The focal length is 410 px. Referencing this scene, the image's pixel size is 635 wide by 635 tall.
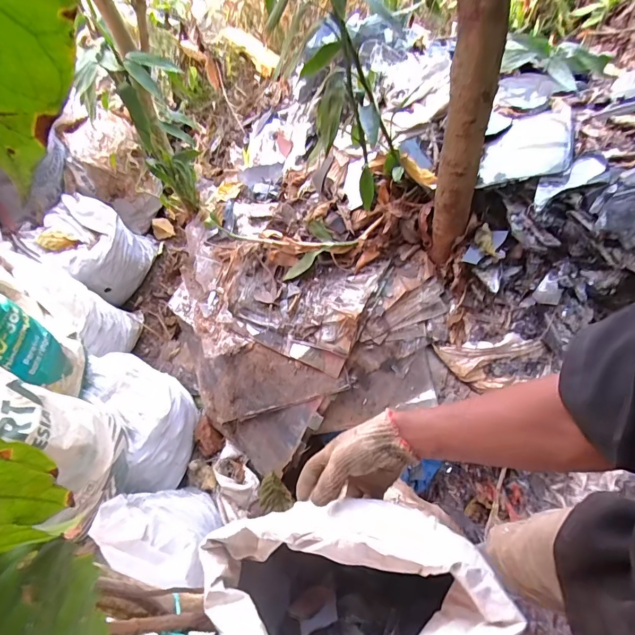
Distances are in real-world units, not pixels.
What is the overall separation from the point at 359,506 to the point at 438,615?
0.152 m

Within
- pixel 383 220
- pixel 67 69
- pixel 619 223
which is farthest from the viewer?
pixel 383 220

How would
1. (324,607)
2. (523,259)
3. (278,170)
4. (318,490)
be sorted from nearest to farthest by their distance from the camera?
(318,490), (324,607), (523,259), (278,170)

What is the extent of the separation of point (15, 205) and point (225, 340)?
29.27 inches

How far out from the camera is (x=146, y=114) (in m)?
1.057

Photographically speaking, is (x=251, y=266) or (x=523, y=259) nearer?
(x=523, y=259)

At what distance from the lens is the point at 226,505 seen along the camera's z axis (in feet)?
3.620

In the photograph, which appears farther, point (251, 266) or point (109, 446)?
point (251, 266)

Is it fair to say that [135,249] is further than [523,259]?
Yes

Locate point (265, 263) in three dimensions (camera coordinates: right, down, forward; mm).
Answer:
(-144, -150, 1136)

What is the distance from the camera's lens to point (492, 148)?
1030 mm

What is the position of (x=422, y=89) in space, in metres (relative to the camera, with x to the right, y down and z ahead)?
(0.270, -0.582, 1.055)

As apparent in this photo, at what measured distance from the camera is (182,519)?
2.901 feet

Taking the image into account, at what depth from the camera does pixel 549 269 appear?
3.053 feet

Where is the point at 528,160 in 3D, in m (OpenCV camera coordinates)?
(0.531, -0.395, 1.036)

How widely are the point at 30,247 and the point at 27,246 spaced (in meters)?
0.011

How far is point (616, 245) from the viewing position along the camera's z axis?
0.829 metres

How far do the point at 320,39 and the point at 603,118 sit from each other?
744mm

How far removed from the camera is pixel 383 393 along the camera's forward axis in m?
1.062

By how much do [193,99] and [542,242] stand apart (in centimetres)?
139.2

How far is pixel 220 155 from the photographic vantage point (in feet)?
5.208

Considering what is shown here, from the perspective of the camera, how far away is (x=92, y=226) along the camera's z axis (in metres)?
1.271

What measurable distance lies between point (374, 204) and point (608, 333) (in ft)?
2.551
